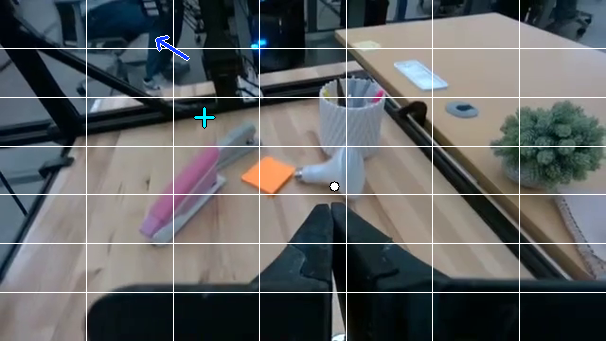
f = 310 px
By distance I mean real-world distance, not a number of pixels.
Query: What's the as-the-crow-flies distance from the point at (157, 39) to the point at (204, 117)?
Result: My estimate is 179.6 cm.
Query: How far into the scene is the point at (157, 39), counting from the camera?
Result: Its depth is about 215.7 cm.
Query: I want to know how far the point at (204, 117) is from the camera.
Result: Its depth is about 74.8 cm.
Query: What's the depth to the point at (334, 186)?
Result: It's roughly 52.7 cm from the lens.
